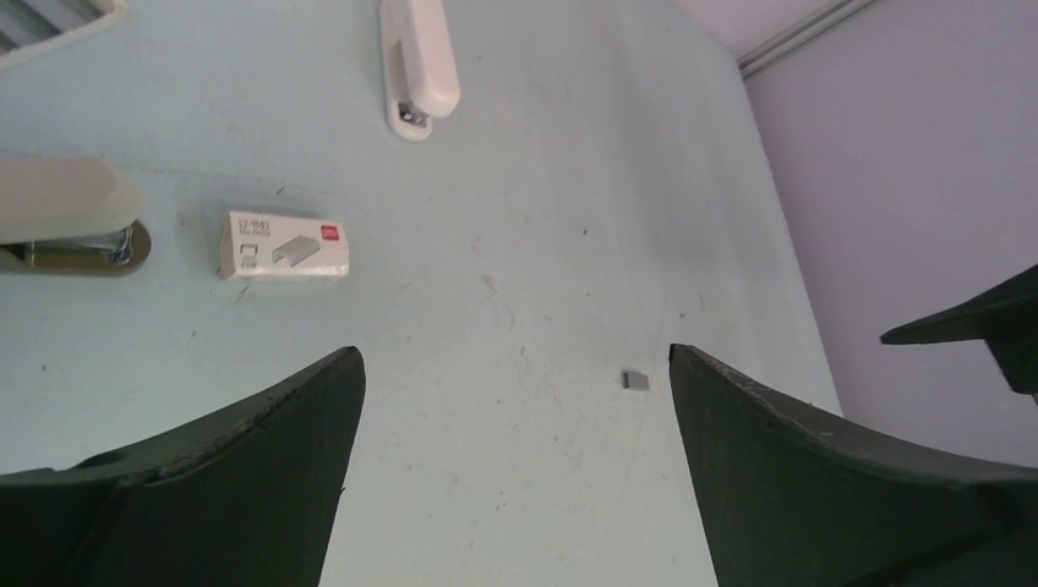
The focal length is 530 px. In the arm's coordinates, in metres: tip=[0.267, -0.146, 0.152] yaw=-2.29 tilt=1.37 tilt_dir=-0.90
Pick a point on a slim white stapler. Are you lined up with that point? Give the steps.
Slim white stapler: pixel (418, 67)
Spot straight below the gripper: (316, 427)
Error right in the image ≈ 0.010 m
Error up in the image ≈ 0.203 m
Image right, in the arm's axes = (cos(yaw), sin(yaw)) = (cos(-2.29), sin(-2.29)) = (-0.659, -0.752)
Image up, in the arm's axes = (-sin(yaw), cos(yaw)) = (0.752, -0.659)
Move = error right × image right + error up × image up = 0.010 × (-0.659, -0.752) + 0.203 × (0.752, -0.659) = (0.146, -0.141) m
New position = tip + move = (0.267, -0.146) + (0.146, -0.141) = (0.413, -0.287) m
Length of the move = √(0.146² + (-0.141)²) = 0.203 m
Lined up (within 0.02 m)? 0.203 ≥ 0.02, so no
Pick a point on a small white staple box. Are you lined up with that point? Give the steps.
Small white staple box: pixel (284, 245)
Spot straight below the gripper: (316, 427)
Error right in the image ≈ -0.037 m
Error up in the image ≈ 0.077 m
Image right, in the arm's axes = (cos(yaw), sin(yaw)) = (cos(-2.29), sin(-2.29)) = (-0.659, -0.752)
Image up, in the arm's axes = (-sin(yaw), cos(yaw)) = (0.752, -0.659)
Move = error right × image right + error up × image up = -0.037 × (-0.659, -0.752) + 0.077 × (0.752, -0.659) = (0.082, -0.023) m
New position = tip + move = (0.267, -0.146) + (0.082, -0.023) = (0.349, -0.169) m
Length of the move = √(0.082² + (-0.023)²) = 0.085 m
Lined up (within 0.02 m)? 0.085 ≥ 0.02, so no
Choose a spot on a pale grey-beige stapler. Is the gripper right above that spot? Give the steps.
Pale grey-beige stapler: pixel (64, 218)
Spot straight below the gripper: (316, 427)
Error right in the image ≈ -0.110 m
Error up in the image ≈ 0.047 m
Image right, in the arm's axes = (cos(yaw), sin(yaw)) = (cos(-2.29), sin(-2.29)) = (-0.659, -0.752)
Image up, in the arm's axes = (-sin(yaw), cos(yaw)) = (0.752, -0.659)
Move = error right × image right + error up × image up = -0.110 × (-0.659, -0.752) + 0.047 × (0.752, -0.659) = (0.108, 0.052) m
New position = tip + move = (0.267, -0.146) + (0.108, 0.052) = (0.375, -0.094) m
Length of the move = √(0.108² + 0.052²) = 0.120 m
Lined up (within 0.02 m)? 0.120 ≥ 0.02, so no
